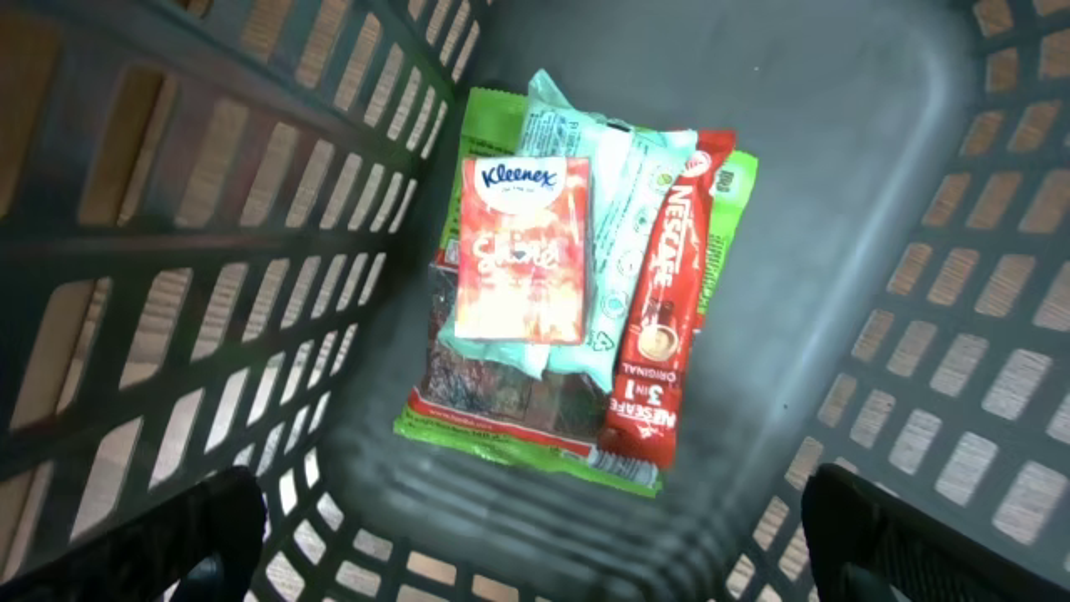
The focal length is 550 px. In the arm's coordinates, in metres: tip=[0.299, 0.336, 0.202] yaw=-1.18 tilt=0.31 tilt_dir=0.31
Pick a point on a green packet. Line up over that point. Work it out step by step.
Green packet: pixel (519, 420)
Where the gripper would land: (526, 343)
Gap right in the image: about -0.004 m
Gap up in the image: about -0.046 m
Image right, in the arm's axes = (cos(yaw), sin(yaw)) = (cos(-1.18), sin(-1.18)) = (0.381, -0.925)
Image up, in the arm's axes = (-sin(yaw), cos(yaw)) = (0.925, 0.381)
Move = gap right * image right + gap up * image up = -0.004 * (0.381, -0.925) + (-0.046) * (0.925, 0.381) = (-0.044, -0.014) m
New position = tip + move = (0.299, 0.336) + (-0.044, -0.014) = (0.255, 0.322) m
Distance to move = sqrt((-0.044)^2 + (-0.014)^2) = 0.046 m
Lined up before moving (within 0.02 m)? 0.046 >= 0.02, so no
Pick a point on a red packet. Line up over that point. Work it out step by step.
Red packet: pixel (522, 270)
Where the gripper would land: (526, 343)
Gap right in the image: about -0.002 m
Gap up in the image: about 0.029 m
Image right, in the arm's axes = (cos(yaw), sin(yaw)) = (cos(-1.18), sin(-1.18)) = (0.381, -0.925)
Image up, in the arm's axes = (-sin(yaw), cos(yaw)) = (0.925, 0.381)
Move = gap right * image right + gap up * image up = -0.002 * (0.381, -0.925) + 0.029 * (0.925, 0.381) = (0.026, 0.013) m
New position = tip + move = (0.299, 0.336) + (0.026, 0.013) = (0.325, 0.349) m
Distance to move = sqrt(0.026^2 + 0.013^2) = 0.029 m
Lined up before moving (within 0.02 m)? 0.029 >= 0.02, so no
